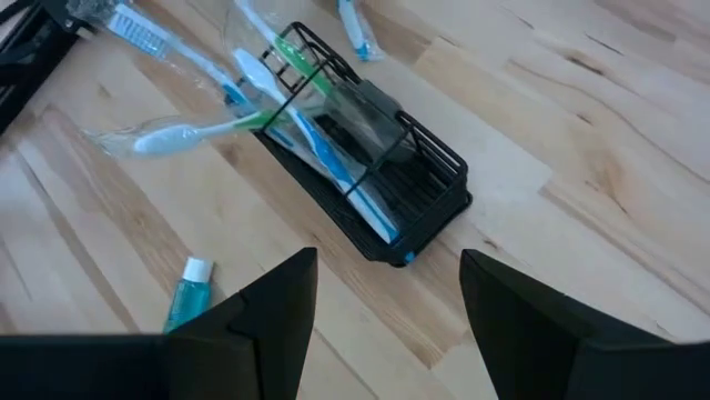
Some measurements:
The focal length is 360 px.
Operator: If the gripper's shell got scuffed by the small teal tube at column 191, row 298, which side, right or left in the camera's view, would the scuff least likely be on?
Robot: right
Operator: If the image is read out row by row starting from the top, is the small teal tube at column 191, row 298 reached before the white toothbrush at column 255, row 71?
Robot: no
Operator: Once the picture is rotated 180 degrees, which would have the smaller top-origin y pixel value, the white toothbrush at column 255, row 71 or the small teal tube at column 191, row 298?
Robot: the small teal tube
